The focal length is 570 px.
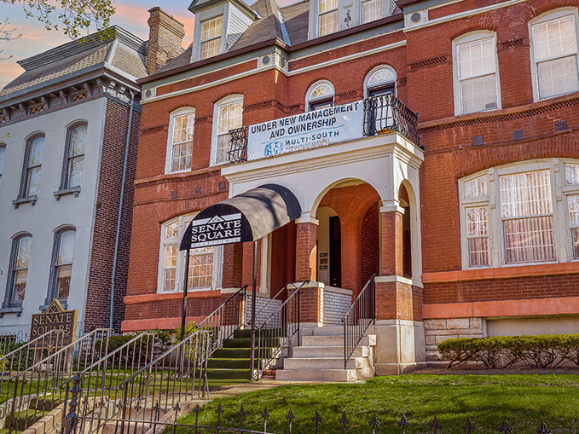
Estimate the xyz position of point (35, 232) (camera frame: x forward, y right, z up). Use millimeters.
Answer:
(22425, -9265, -552)

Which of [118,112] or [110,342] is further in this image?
[118,112]

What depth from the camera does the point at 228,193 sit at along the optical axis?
16.7m

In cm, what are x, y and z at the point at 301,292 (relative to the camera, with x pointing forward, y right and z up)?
(1307, 30, -171)

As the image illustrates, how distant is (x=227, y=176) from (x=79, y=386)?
932 centimetres

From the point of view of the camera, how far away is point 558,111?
12.6 metres

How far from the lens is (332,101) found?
55.8ft

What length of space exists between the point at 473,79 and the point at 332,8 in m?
5.83

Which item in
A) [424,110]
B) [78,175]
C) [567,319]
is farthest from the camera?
[78,175]

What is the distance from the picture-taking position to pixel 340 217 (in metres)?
16.4

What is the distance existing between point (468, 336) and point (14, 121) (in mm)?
20257

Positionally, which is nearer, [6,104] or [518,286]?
[518,286]

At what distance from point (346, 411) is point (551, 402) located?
268 cm

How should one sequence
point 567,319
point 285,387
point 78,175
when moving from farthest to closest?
point 78,175
point 567,319
point 285,387

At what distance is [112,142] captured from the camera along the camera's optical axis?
21626 millimetres

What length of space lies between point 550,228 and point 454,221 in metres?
2.22

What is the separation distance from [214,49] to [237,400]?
46.0 feet

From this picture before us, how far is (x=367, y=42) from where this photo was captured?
16552 millimetres

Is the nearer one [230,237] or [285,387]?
[285,387]

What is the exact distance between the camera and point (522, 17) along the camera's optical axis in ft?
44.4

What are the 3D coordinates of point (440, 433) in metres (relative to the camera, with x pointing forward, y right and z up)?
(6.39, 1.74, -2.49)

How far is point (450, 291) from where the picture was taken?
13.2m

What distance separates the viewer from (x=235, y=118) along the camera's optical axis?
61.2 feet
